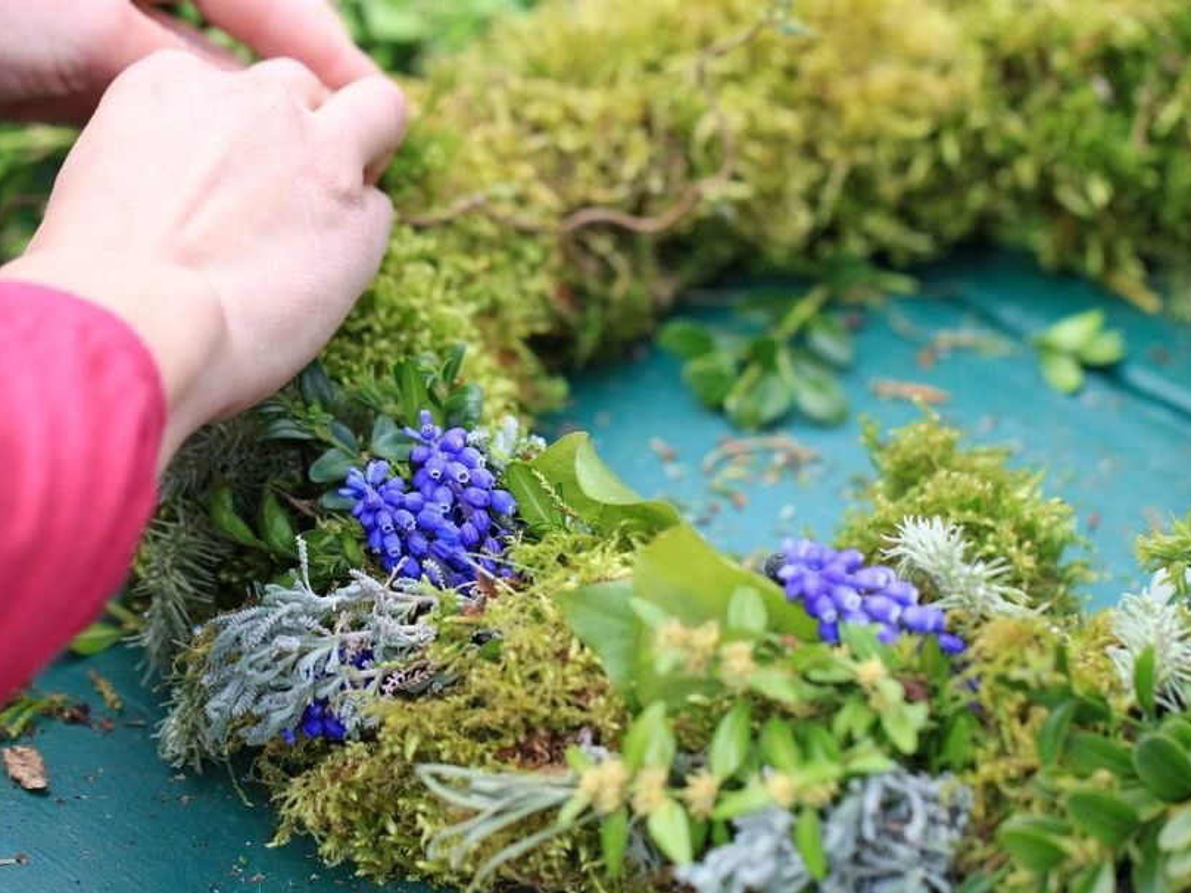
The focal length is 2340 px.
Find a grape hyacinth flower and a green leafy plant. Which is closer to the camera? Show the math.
Grape hyacinth flower: pixel (857, 595), depth ≈ 52.9 cm
Green leafy plant: pixel (780, 350), depth ≈ 78.1 cm
Depths: 52.9 < 78.1
Closer: grape hyacinth flower
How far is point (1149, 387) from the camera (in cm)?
77.7
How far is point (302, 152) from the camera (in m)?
0.584
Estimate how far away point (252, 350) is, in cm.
53.7
